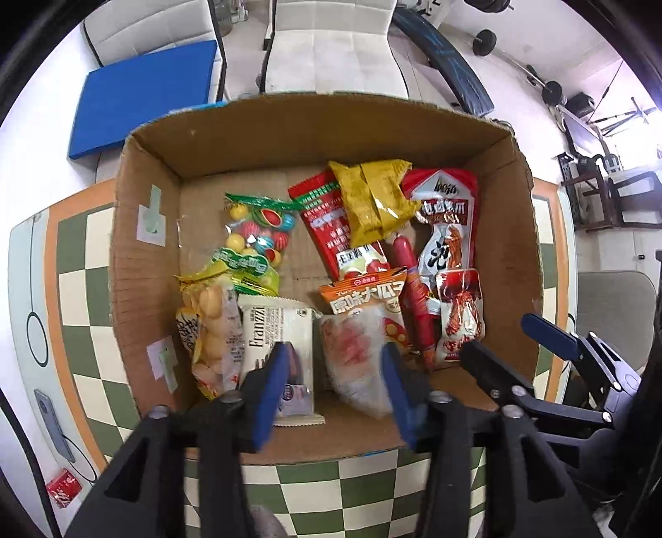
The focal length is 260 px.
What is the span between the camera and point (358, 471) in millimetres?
259

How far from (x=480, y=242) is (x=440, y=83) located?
1467 millimetres

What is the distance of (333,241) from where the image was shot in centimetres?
23.6

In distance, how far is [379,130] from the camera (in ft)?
0.601

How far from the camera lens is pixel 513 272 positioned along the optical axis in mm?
198

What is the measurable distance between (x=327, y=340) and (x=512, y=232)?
7.91 inches

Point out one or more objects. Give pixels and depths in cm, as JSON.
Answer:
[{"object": "blurred white packet", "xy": [358, 363], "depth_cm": 19.4}, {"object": "cardboard box", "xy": [140, 265], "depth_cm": 15.5}]

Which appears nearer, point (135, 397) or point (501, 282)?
point (135, 397)

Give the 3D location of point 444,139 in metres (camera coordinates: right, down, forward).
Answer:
(0.104, -0.132, 0.191)

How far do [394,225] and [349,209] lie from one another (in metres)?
0.043

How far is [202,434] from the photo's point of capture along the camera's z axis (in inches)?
2.28

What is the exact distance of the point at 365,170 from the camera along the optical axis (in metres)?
0.208

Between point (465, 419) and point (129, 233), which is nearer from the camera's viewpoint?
point (465, 419)

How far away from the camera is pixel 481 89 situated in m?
0.948

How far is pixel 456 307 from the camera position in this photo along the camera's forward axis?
9.32 inches

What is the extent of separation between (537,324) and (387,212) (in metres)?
0.157

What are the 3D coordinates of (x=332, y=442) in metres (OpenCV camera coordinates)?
(0.000, 0.115, 0.156)

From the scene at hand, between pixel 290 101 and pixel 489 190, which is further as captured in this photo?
pixel 489 190
